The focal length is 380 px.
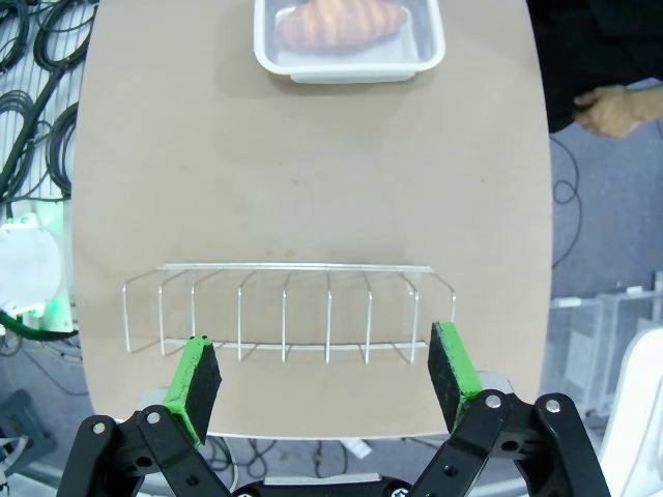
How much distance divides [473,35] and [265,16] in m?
0.253

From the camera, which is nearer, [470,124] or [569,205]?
[470,124]

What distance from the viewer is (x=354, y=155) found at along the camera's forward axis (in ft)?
1.322

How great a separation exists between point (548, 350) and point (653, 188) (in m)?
0.878

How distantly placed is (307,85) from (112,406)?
1.573 ft

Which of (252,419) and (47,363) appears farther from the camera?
(47,363)

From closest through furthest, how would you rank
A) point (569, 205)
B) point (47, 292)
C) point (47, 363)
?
point (47, 292), point (569, 205), point (47, 363)

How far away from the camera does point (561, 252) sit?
4.026 feet

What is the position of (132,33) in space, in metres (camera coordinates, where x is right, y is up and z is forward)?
(-0.274, 0.298, 0.397)

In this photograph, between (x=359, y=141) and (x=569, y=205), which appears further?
(x=569, y=205)

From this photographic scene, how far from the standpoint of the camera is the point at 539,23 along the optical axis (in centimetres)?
40.3

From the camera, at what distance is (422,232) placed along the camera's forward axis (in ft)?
1.327

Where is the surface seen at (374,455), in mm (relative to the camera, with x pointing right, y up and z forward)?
(163, -830, 1404)

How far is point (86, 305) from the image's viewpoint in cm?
41.3

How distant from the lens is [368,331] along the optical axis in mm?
399

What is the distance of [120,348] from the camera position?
16.32 inches

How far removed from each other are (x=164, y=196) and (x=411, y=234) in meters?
0.286

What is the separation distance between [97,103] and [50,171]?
0.258 m

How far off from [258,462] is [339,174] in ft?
4.596

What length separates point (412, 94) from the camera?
0.399 metres

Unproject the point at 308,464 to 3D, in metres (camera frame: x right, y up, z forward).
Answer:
(-0.110, -0.861, 1.381)

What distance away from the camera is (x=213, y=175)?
1.330ft

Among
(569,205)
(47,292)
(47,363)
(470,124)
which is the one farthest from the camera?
(47,363)
